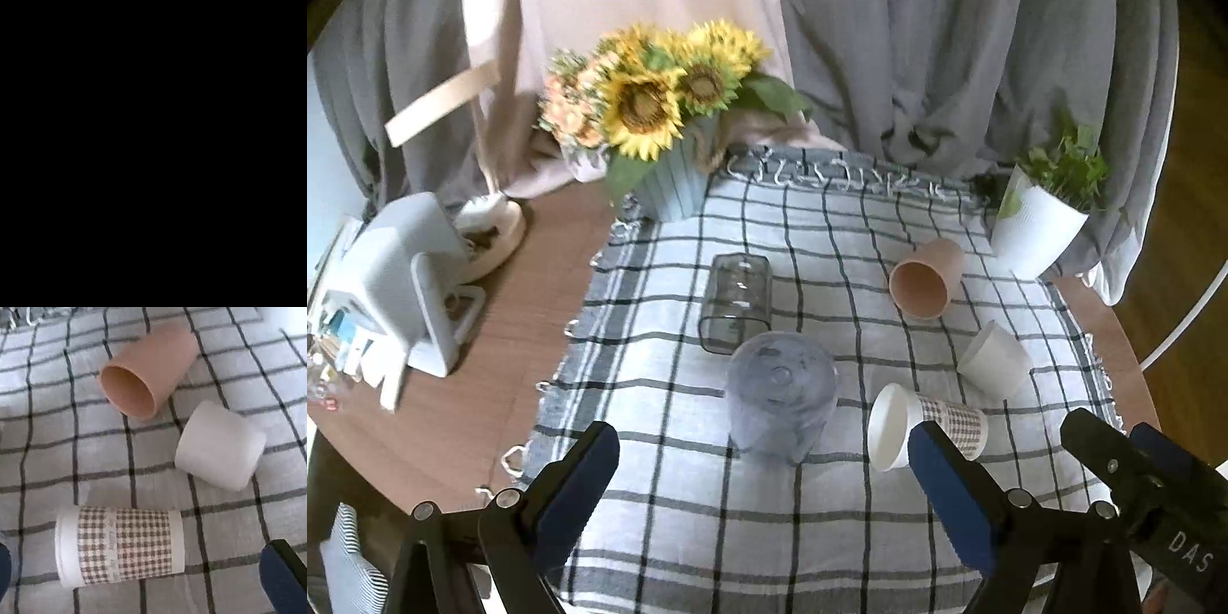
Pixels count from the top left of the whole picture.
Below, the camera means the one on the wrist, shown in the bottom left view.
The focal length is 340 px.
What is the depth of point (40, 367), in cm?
46.4
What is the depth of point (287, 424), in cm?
33.3
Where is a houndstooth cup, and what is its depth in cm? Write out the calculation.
Position in the image: (120, 547)
Edge pixels: (54, 549), (184, 537)
Size in pixels = √((184 − 54)² + (549 − 537)²) = 131 px
Physical size ≈ 9.5 cm
Distance = focal length × physical size / size in pixels = 340 × 9.5 / 131 = 24.7 cm
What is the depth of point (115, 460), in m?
0.349
